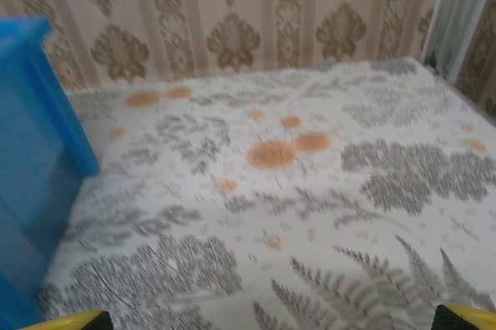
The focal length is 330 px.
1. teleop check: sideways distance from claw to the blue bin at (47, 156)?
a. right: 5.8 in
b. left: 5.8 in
b.
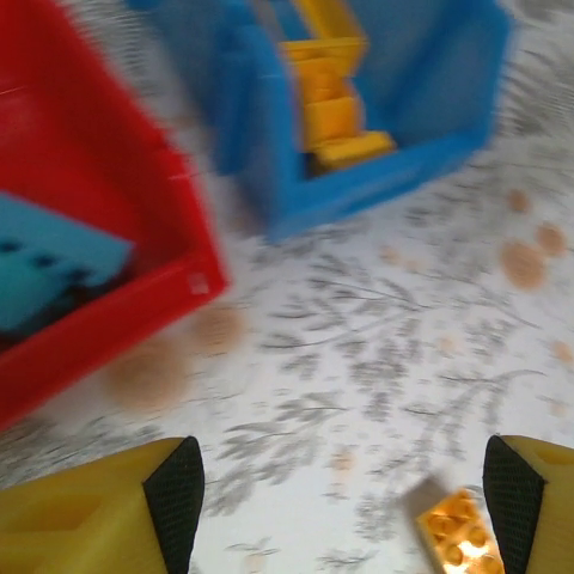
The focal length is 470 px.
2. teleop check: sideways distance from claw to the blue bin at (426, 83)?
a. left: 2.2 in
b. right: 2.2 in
b.
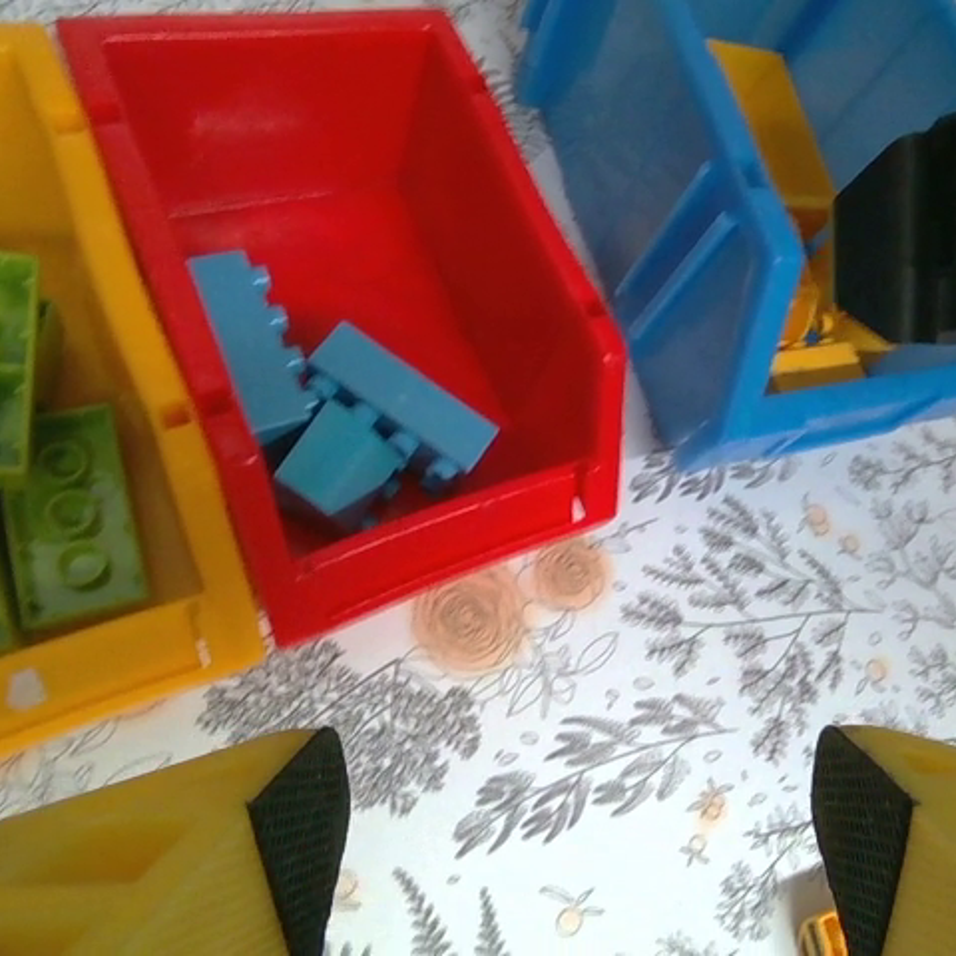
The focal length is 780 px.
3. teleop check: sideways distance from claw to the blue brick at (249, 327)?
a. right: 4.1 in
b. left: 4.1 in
b.
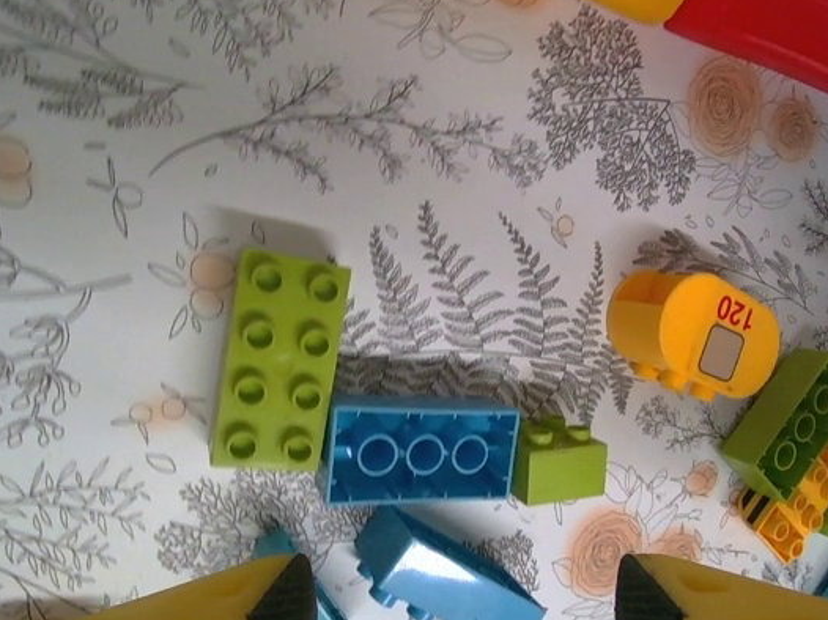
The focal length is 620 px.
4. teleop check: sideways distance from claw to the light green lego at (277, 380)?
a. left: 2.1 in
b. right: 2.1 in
a.
